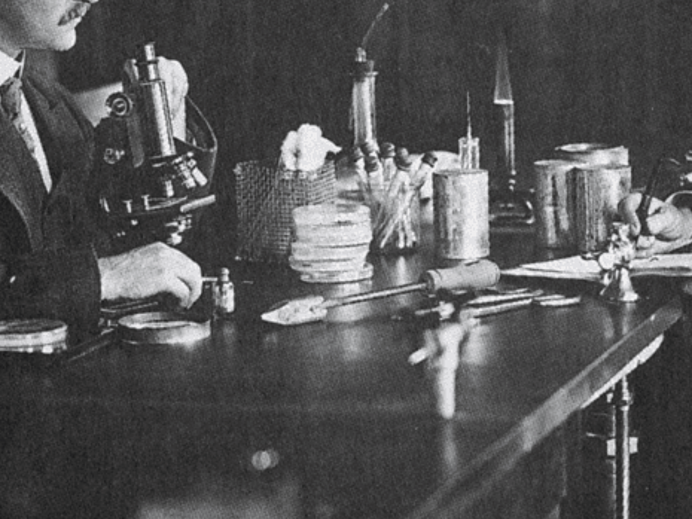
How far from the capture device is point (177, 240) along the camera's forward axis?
220cm

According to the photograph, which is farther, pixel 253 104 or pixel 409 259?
pixel 253 104

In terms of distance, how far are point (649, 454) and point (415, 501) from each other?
141 cm

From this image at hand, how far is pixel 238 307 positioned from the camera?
2.03 meters

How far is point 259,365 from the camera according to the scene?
1.71m

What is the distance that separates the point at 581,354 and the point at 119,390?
19.5 inches

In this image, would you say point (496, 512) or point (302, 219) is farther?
point (302, 219)

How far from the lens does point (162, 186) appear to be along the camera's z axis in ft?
7.08

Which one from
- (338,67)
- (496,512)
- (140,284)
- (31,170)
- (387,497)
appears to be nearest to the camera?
(387,497)

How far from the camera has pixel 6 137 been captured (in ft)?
7.29

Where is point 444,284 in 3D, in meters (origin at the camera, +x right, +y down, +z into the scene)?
(0.13, 0.03, 2.05)

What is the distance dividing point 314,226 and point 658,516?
31.7 inches

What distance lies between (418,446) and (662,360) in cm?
123

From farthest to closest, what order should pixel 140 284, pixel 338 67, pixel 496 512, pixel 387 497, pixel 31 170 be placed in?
pixel 338 67 > pixel 31 170 > pixel 140 284 > pixel 496 512 > pixel 387 497

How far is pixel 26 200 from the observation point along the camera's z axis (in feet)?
7.39

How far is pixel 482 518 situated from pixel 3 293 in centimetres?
72

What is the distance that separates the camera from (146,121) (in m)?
2.16

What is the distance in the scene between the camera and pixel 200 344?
1819 millimetres

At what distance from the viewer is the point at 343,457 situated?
134 centimetres

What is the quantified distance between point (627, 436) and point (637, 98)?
2080 mm

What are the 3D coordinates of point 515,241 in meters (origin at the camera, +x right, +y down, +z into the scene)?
(0.27, -0.03, 2.49)

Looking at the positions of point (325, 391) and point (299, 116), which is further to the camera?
point (299, 116)

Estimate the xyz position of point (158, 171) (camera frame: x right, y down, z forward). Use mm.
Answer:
(-255, -120, 2151)
